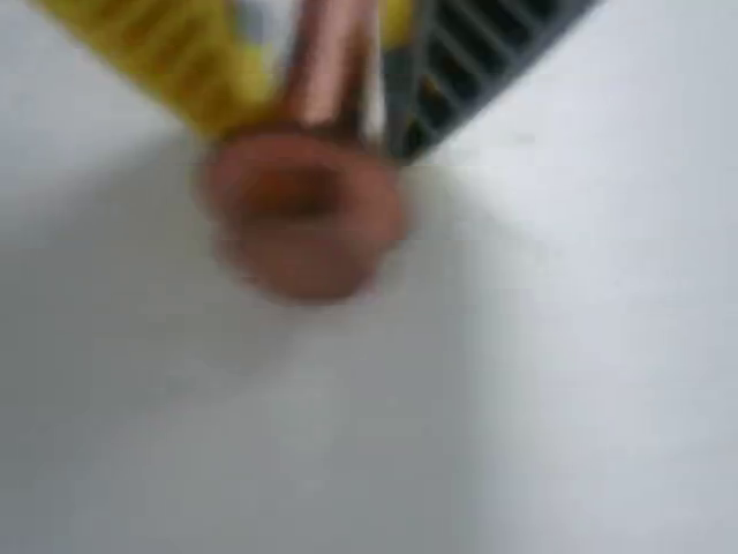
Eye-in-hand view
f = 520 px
**For this image, is the surface at (194, 164) less than 6 cm away from the camera?**
no

